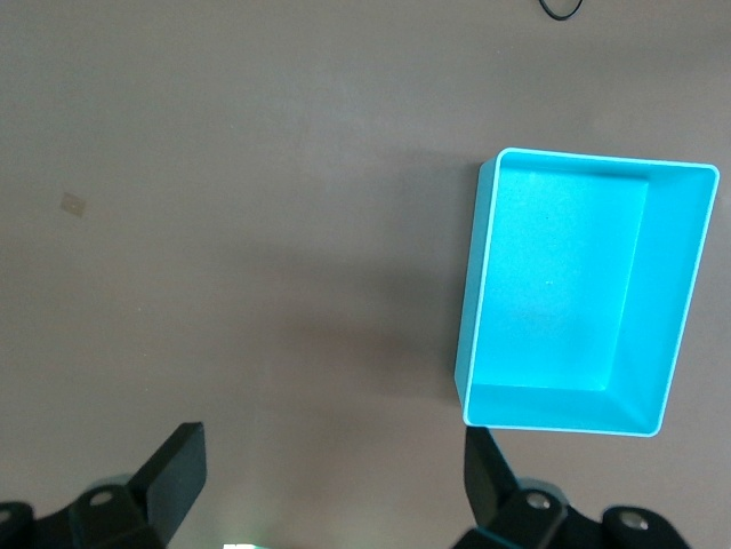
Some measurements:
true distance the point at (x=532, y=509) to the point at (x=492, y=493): 1.6 cm
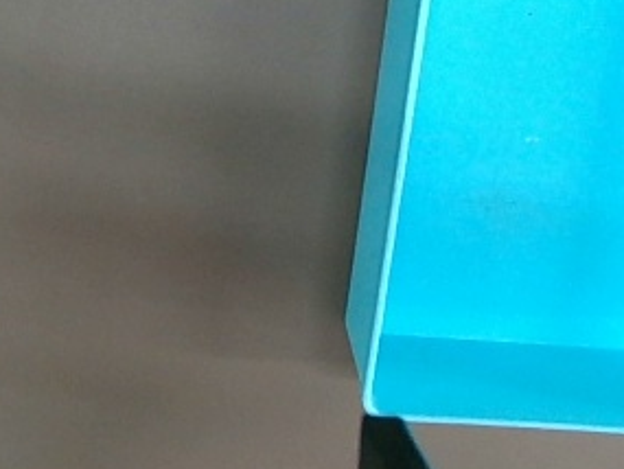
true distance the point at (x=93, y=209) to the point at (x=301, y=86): 16.4 cm
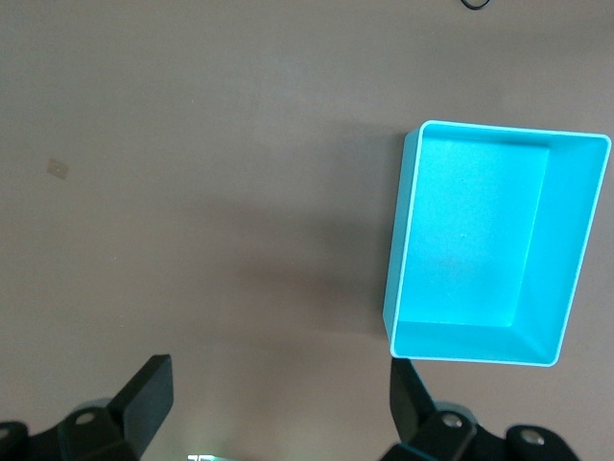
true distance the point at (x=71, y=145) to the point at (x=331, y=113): 38.6 cm
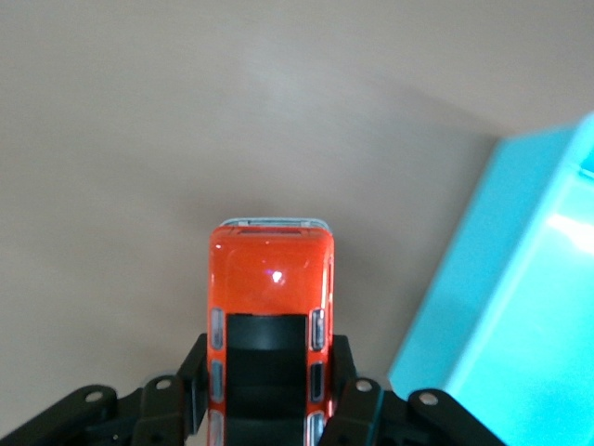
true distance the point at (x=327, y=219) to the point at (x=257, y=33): 16.1 cm
